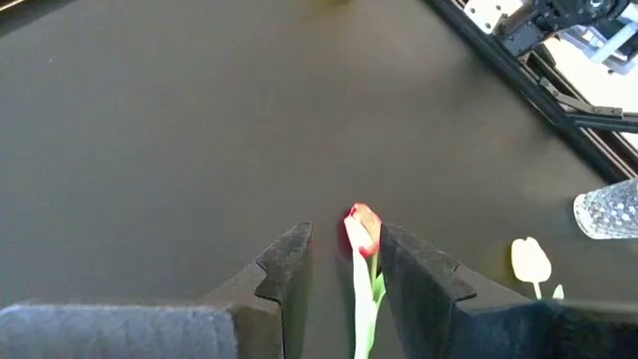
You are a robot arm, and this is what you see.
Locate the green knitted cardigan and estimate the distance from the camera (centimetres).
I don't see the green knitted cardigan anywhere in the frame.

Depth of the spot at pixel (55, 229) from the viewer? Reply in plain English.
Somewhere near 21.2 centimeters.

Can the camera see the red tulip right now? True or false?
True

